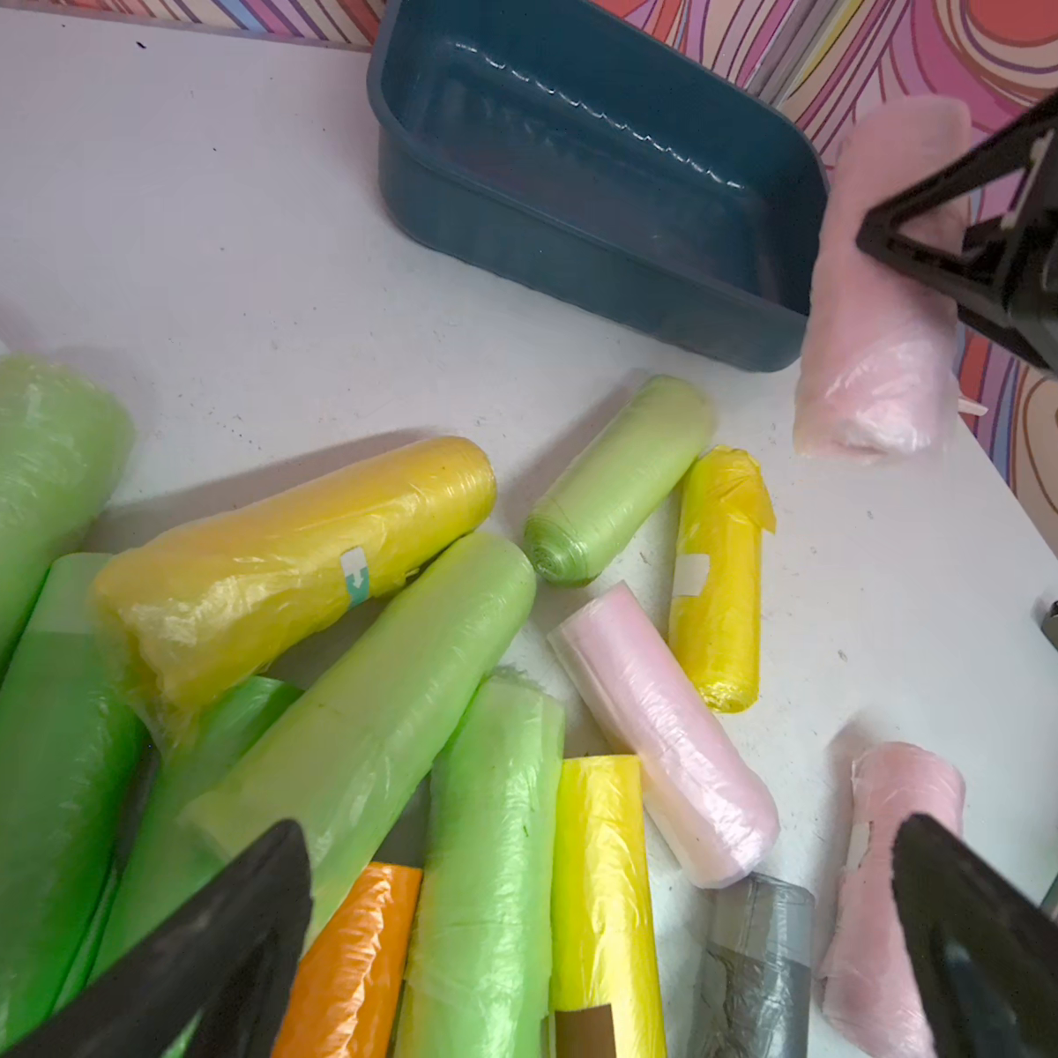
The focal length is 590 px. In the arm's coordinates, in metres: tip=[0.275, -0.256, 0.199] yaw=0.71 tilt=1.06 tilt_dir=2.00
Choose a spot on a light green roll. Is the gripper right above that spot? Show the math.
Light green roll: pixel (623, 475)
Spot straight below the gripper: (413, 874)
Offset right in the picture ≈ 0.083 m
Offset up in the picture ≈ 0.174 m
Picture right, in the arm's axes = (cos(yaw), sin(yaw)) = (cos(0.71), sin(0.71)) = (0.758, 0.652)
Picture up, in the arm's axes = (-sin(yaw), cos(yaw)) = (-0.652, 0.758)
Move = offset right × picture right + offset up × picture up = 0.083 × (0.758, 0.652) + 0.174 × (-0.652, 0.758) = (-0.051, 0.186) m
Target = tip + move = (0.275, -0.256) + (-0.051, 0.186) = (0.224, -0.070) m
Length of the move = √((-0.051)² + 0.186²) = 0.193 m
Lined up (within 0.02 m)? 0.193 ≥ 0.02, so no
